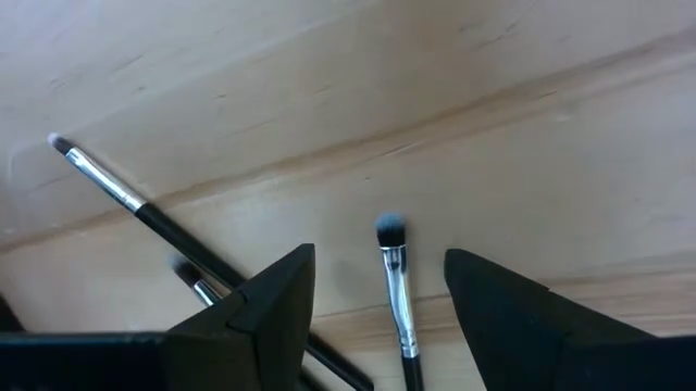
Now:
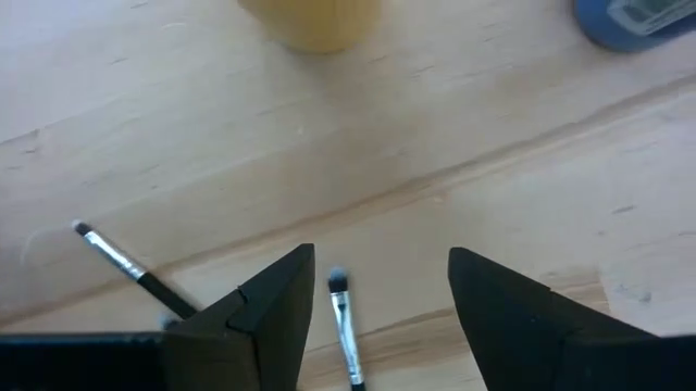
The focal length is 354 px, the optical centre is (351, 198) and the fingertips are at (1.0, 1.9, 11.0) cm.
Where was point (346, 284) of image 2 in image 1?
[402, 236]
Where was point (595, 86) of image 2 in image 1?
out of view
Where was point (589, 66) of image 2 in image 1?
out of view
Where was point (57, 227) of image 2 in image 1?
[33, 142]
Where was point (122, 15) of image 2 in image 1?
out of view
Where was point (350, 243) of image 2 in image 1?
[410, 182]
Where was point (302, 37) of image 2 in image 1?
out of view
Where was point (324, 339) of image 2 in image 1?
[372, 298]
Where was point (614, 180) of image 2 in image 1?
out of view
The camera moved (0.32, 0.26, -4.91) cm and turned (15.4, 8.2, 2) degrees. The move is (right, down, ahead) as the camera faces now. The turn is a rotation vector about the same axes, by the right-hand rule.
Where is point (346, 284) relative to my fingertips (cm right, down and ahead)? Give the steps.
Same point in image 1: (402, 236)
Lens distortion: small
With the camera's turn undone = (402, 236) rotated by (-15.4, -8.2, -2) degrees = (355, 336)
Shift in y = 336 − 284 = 52 px
Pixels from centre = 336 − 198 = 138 px
Depth = (focal length × move down − pixels from centre × move ahead) ÷ shift = (354 × 0.26 − 138 × (-4.91)) ÷ 52 = (92.04 − (-677.58)) ÷ 52 = 769.62 ÷ 52 = 14.8 cm
Right of the camera = (x − centre x) × depth ÷ focal length = (346 − 351) × 14.8 ÷ 354 = -0.2 cm
Down from the camera = (y − centre y) × depth ÷ focal length = (284 − 198) × 14.8 ÷ 354 = 3.6 cm
From the fingertips = (right, down, depth) − fingertips = (-0.2, 3.6, 14.8) − (1.0, 1.9, 11.0) = (-1.2, 1.7, 3.8) cm
Would closing now pinch that exact spot? no
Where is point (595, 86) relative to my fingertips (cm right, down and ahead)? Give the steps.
Same point in image 1: out of view, so can't triangulate
Depth by eye ≈ 14.2 cm
Right of the camera ≈ 9.9 cm
Down from the camera ≈ -4.6 cm
From the fingertips = (right, down, depth) − fingertips = (9.9, -4.6, 14.2) − (1.0, 1.9, 11.0) = (8.9, -6.5, 3.2) cm
Would closing now pinch that exact spot? no
